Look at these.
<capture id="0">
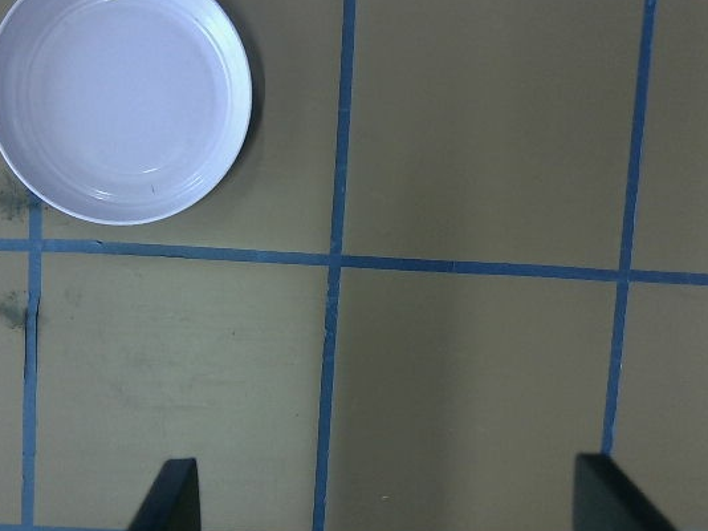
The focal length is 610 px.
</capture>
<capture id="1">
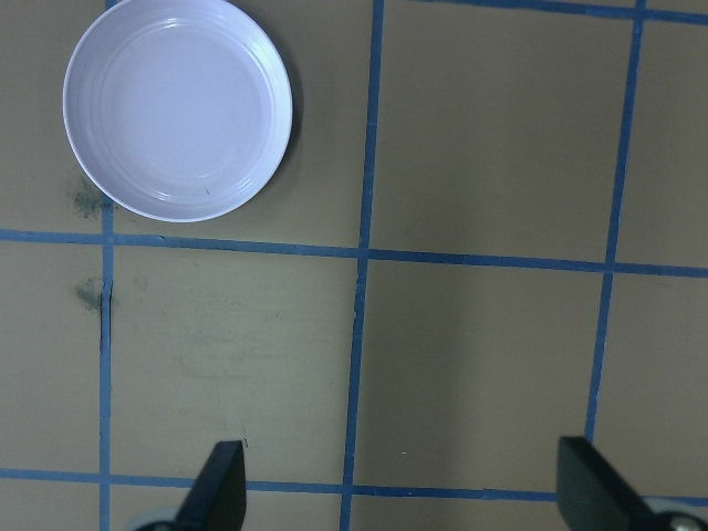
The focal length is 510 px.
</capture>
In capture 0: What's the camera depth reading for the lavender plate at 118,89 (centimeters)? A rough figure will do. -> 47
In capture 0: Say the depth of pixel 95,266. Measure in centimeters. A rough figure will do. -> 49
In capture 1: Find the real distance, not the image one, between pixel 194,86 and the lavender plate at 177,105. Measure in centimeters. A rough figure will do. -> 2
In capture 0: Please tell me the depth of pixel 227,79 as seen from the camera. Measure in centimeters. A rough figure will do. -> 47
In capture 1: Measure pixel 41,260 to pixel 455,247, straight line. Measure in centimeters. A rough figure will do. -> 39
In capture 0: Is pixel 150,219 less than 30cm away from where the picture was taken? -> No.
